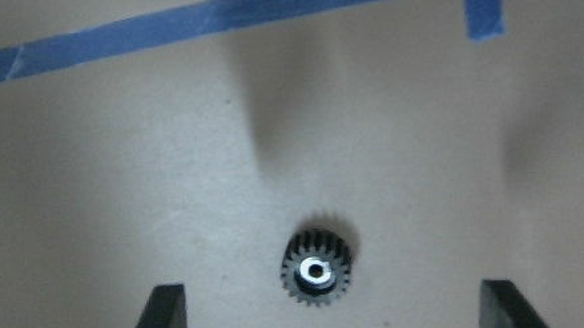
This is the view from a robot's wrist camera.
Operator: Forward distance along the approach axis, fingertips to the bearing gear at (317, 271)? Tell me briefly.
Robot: 33 mm or so.
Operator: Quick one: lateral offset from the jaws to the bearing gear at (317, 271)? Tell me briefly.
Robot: It comes to 2 mm to the left.
